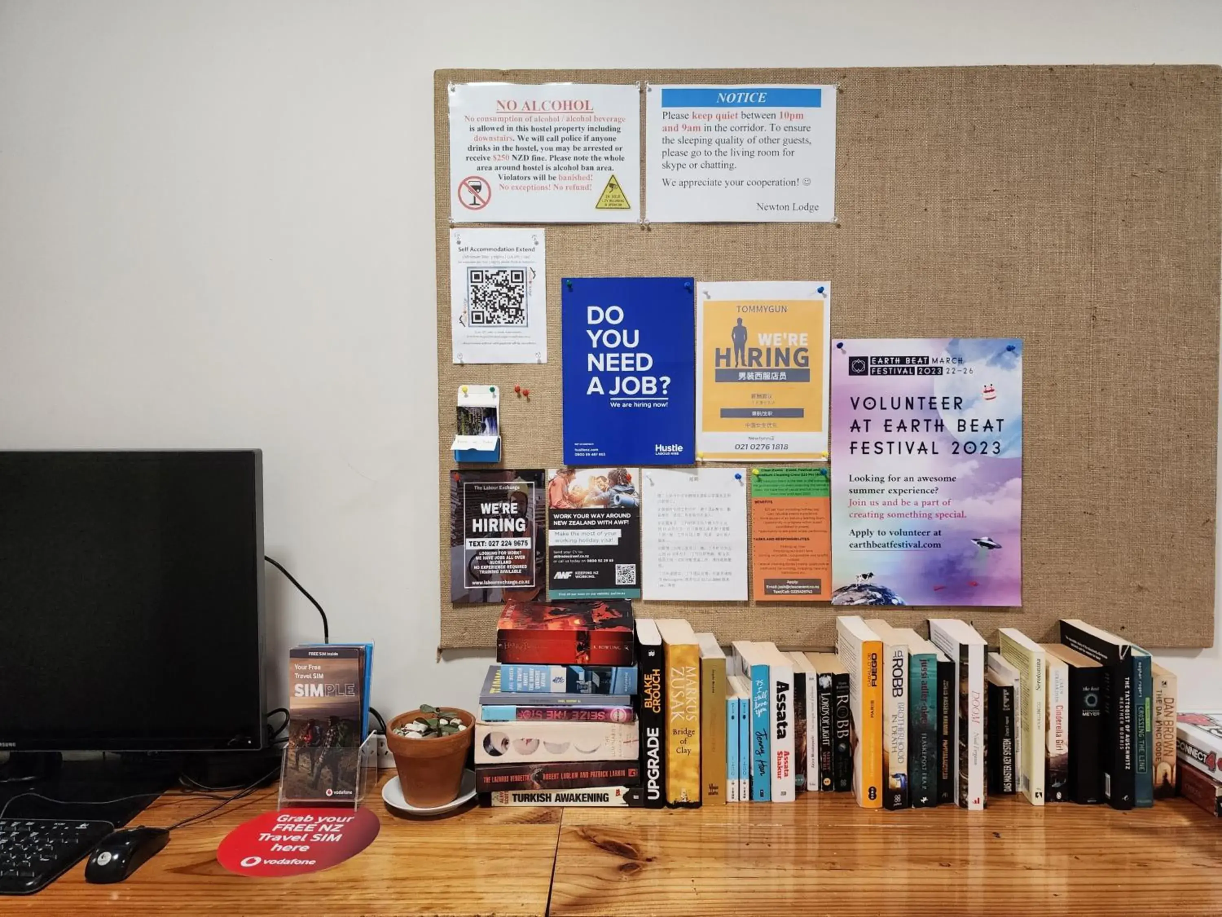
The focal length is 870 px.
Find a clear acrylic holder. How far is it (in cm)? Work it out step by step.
Location: (328, 775)
Edge pixels: (280, 784), (376, 766)
Span in pixels = √((376 − 280)² + (784 − 766)²) = 98 px
Physical span ≈ 12.6 cm
Distance from the camera = focal length × physical span / span in pixels = 870 × 12.6 / 98 = 111.9 cm
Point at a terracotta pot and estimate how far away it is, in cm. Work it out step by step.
Location: (430, 761)
Edge pixels: (427, 807), (428, 714)
Span in pixels = √((428 − 427)² + (807 − 714)²) = 93 px
Physical span ≈ 11.5 cm
Distance from the camera = focal length × physical span / span in pixels = 870 × 11.5 / 93 = 107.6 cm
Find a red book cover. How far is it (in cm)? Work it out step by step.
Location: (566, 632)
Edge pixels: (496, 632), (632, 632)
Span in pixels = 632 − 496 = 136 px
Physical span ≈ 17.6 cm
Distance from the camera = focal length × physical span / span in pixels = 870 × 17.6 / 136 = 112.6 cm
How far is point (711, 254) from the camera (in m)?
1.230
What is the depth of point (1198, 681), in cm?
124.9
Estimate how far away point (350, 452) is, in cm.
126.0
